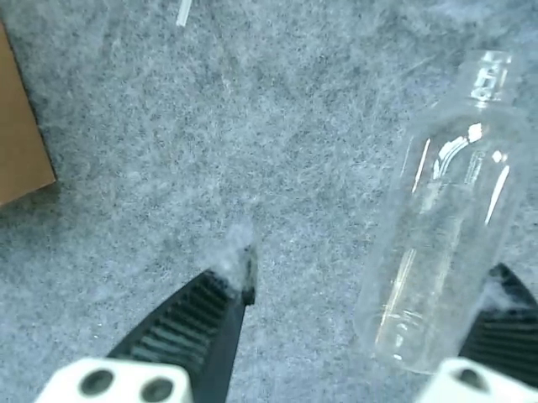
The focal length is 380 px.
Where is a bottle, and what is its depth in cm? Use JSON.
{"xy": [460, 178], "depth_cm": 15.2}
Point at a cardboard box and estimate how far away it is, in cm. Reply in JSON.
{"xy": [25, 164], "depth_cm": 15.6}
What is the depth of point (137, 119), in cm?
16.1
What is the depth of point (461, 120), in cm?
14.5
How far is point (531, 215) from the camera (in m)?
0.154
